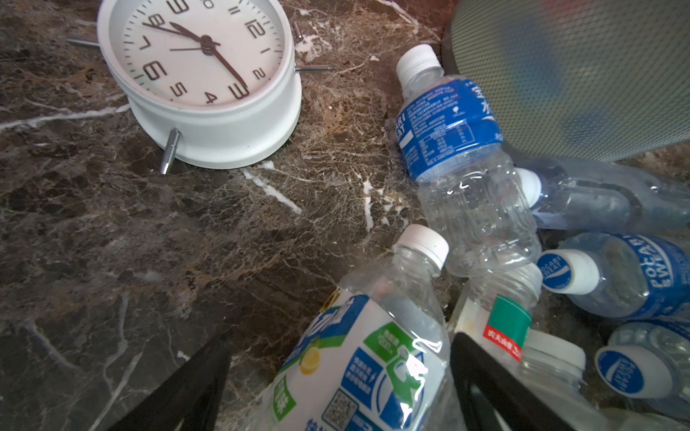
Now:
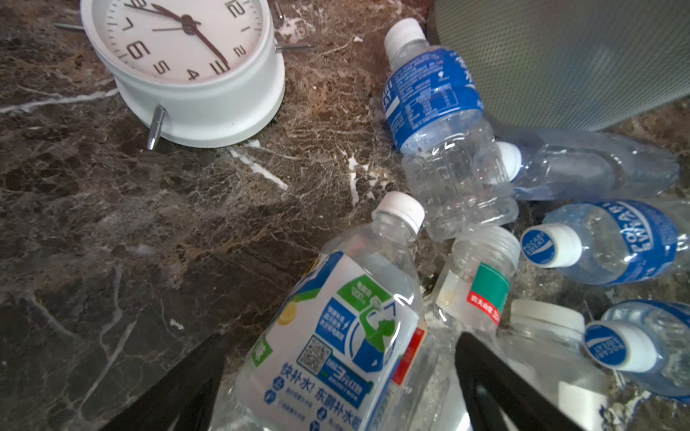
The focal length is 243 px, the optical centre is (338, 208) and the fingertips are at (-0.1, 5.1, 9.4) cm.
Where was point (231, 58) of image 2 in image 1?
[250, 81]
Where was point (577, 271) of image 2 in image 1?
[591, 302]
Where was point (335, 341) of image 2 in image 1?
[361, 395]
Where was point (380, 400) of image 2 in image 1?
out of view
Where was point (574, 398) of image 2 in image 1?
out of view
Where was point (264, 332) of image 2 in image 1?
[282, 376]
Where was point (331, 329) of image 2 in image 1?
[357, 382]
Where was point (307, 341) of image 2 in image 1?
[332, 395]
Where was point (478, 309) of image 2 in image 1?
[496, 345]
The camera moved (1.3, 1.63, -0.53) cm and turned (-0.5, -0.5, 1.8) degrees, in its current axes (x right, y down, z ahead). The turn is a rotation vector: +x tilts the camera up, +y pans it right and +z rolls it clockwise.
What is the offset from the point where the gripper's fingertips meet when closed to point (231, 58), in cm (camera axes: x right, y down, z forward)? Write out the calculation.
In image 1: (250, 81)
Lens distortion: small, but non-square pixels can throw off triangulation
Depth ≈ 15.2 cm
Right of the camera ≈ -6.7 cm
Down from the camera ≈ -8.8 cm
From the fingertips = (right, down, depth) - fingertips = (-6.7, -8.8, 15.2) - (-0.1, 5.1, 9.4) = (-6.6, -13.9, 5.8) cm
Is that point where the fingertips would close? no
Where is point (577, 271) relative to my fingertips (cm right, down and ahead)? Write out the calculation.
In image 1: (591, 302)
Lens distortion: small, but non-square pixels can throw off triangulation
Depth ≈ 18.6 cm
Right of the camera ≈ 18.4 cm
Down from the camera ≈ 4.6 cm
From the fingertips = (right, down, depth) - fingertips = (18.4, 4.6, 18.6) - (-0.1, 5.1, 9.4) = (18.5, -0.5, 9.2) cm
Is that point where the fingertips would close? no
